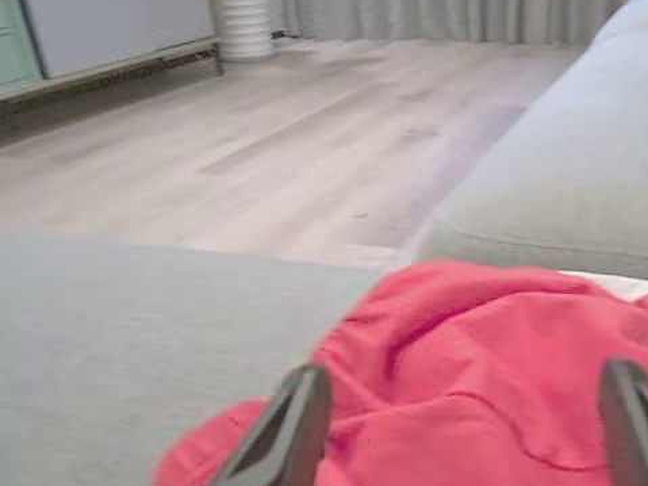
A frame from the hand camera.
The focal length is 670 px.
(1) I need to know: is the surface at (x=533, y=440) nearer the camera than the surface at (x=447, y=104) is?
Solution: Yep
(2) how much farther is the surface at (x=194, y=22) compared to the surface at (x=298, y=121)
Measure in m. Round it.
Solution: About 0.7 meters
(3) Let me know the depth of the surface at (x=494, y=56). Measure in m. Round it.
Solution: About 3.2 meters
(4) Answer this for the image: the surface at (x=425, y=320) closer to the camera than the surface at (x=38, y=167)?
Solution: Yep
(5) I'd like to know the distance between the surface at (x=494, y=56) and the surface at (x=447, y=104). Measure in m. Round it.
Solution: About 0.9 meters
